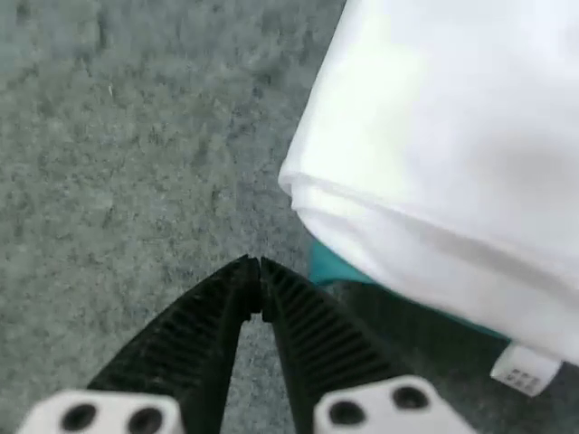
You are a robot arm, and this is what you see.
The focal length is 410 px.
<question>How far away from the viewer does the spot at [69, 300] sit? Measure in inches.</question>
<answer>7.0 in from the camera.</answer>
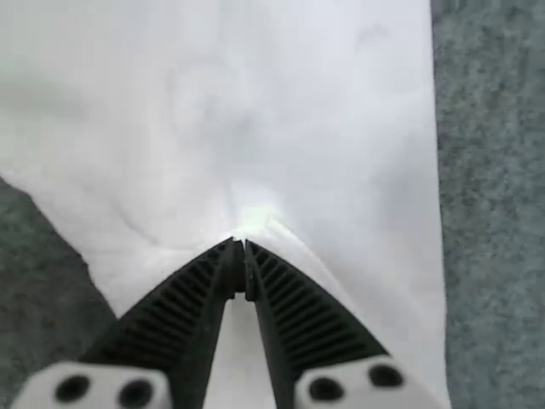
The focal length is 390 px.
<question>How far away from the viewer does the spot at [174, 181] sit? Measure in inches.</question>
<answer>5.7 in from the camera.</answer>
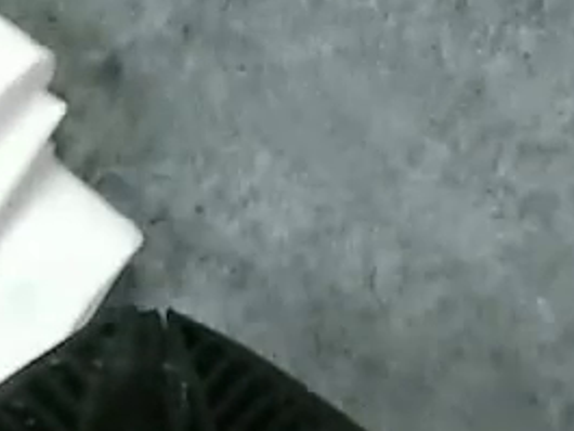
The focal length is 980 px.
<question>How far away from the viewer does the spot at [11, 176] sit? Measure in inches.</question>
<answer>5.5 in from the camera.</answer>
